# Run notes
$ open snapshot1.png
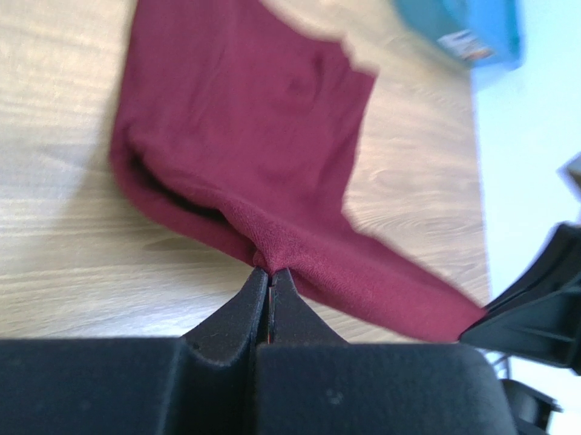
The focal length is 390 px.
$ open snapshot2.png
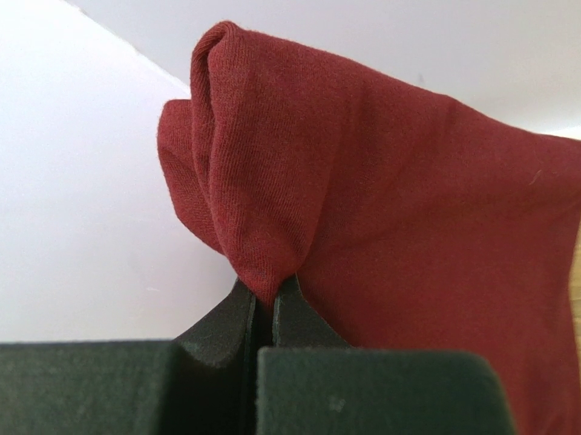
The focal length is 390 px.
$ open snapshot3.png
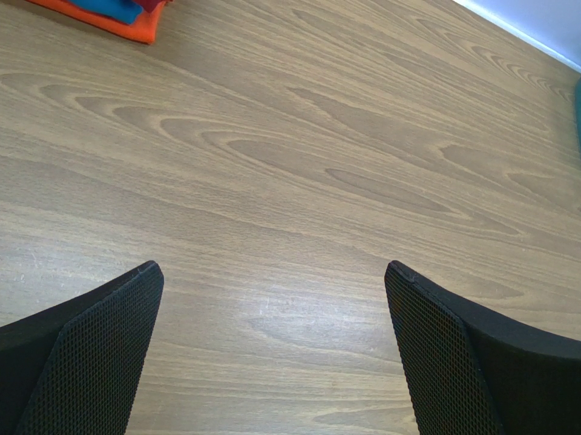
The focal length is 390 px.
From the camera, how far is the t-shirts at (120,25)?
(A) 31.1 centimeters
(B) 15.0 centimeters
(A)
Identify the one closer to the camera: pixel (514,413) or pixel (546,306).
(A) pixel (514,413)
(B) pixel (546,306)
(A)
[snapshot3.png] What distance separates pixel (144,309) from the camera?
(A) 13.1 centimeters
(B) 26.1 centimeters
(A)
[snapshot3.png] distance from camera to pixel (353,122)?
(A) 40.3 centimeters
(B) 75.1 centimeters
(A)
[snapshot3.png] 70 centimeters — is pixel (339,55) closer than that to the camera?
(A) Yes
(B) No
(A)
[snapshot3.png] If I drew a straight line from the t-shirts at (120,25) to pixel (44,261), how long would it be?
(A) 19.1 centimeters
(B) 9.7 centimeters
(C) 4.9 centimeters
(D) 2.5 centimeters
(A)
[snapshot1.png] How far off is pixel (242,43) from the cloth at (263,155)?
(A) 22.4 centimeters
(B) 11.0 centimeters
(B)
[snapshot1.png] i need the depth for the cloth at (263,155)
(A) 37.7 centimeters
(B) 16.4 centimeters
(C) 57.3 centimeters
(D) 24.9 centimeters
(A)
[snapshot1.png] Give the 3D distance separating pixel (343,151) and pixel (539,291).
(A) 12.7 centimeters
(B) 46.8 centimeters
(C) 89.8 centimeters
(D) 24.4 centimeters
(D)
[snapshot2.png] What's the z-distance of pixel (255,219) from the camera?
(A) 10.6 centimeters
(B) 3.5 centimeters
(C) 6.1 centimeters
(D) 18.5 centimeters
(A)
